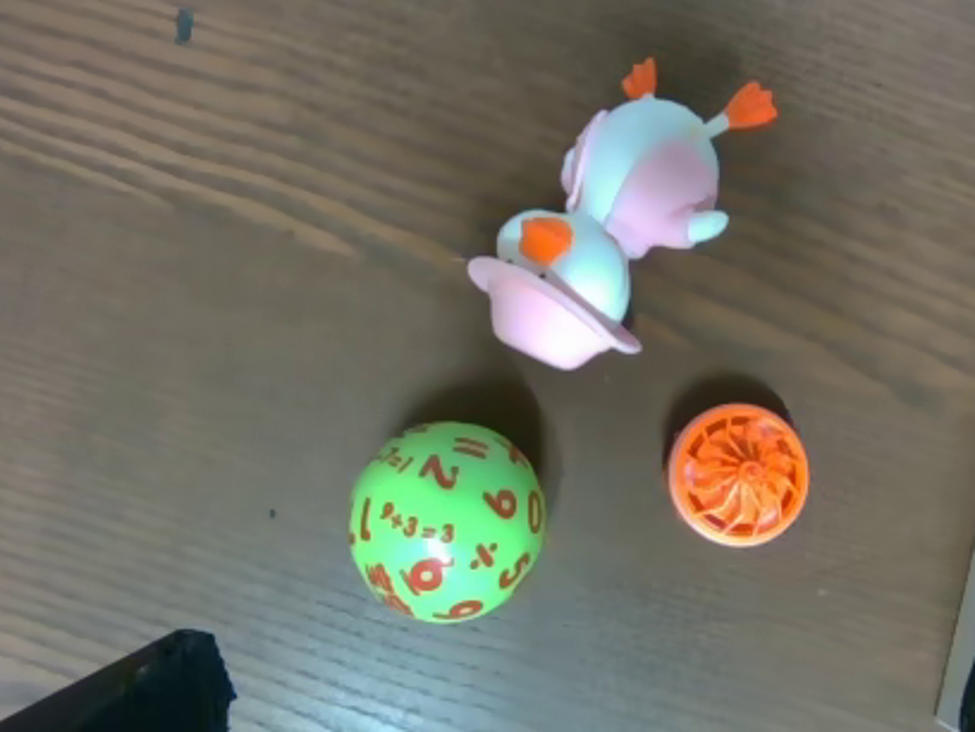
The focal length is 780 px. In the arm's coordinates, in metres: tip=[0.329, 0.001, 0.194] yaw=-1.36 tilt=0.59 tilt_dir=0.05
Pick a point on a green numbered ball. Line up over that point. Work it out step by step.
Green numbered ball: pixel (448, 525)
Where the gripper would land: (526, 568)
Error right in the image ≈ -0.025 m
Error up in the image ≈ 0.013 m
Image right, in the arm's axes = (cos(yaw), sin(yaw)) = (cos(-1.36), sin(-1.36)) = (0.209, -0.978)
Image up, in the arm's axes = (-sin(yaw), cos(yaw)) = (0.978, 0.209)
Move = error right × image right + error up × image up = -0.025 × (0.209, -0.978) + 0.013 × (0.978, 0.209) = (0.007, 0.027) m
Target = tip + move = (0.329, 0.001) + (0.007, 0.027) = (0.336, 0.028) m
Length of the move = √(0.007² + 0.027²) = 0.028 m
Lined up before moving (within 0.02 m)? 0.028 ≥ 0.02, so no
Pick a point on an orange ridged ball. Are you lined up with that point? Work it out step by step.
Orange ridged ball: pixel (739, 470)
Where the gripper would land: (526, 568)
Error right in the image ≈ 0.076 m
Error up in the image ≈ 0.033 m
Image right, in the arm's axes = (cos(yaw), sin(yaw)) = (cos(-1.36), sin(-1.36)) = (0.209, -0.978)
Image up, in the arm's axes = (-sin(yaw), cos(yaw)) = (0.978, 0.209)
Move = error right × image right + error up × image up = 0.076 × (0.209, -0.978) + 0.033 × (0.978, 0.209) = (0.048, -0.067) m
Target = tip + move = (0.329, 0.001) + (0.048, -0.067) = (0.377, -0.066) m
Length of the move = √(0.048² + (-0.067)²) = 0.082 m
Lined up (within 0.02 m)? 0.082 ≥ 0.02, so no
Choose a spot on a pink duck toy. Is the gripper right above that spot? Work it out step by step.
Pink duck toy: pixel (601, 233)
Where the gripper would land: (526, 568)
Error right in the image ≈ 0.023 m
Error up in the image ≈ 0.113 m
Image right, in the arm's axes = (cos(yaw), sin(yaw)) = (cos(-1.36), sin(-1.36)) = (0.209, -0.978)
Image up, in the arm's axes = (-sin(yaw), cos(yaw)) = (0.978, 0.209)
Move = error right × image right + error up × image up = 0.023 × (0.209, -0.978) + 0.113 × (0.978, 0.209) = (0.115, 0.001) m
Target = tip + move = (0.329, 0.001) + (0.115, 0.001) = (0.444, 0.002) m
Length of the move = √(0.115² + 0.001²) = 0.115 m
Lined up (within 0.02 m)? 0.115 ≥ 0.02, so no
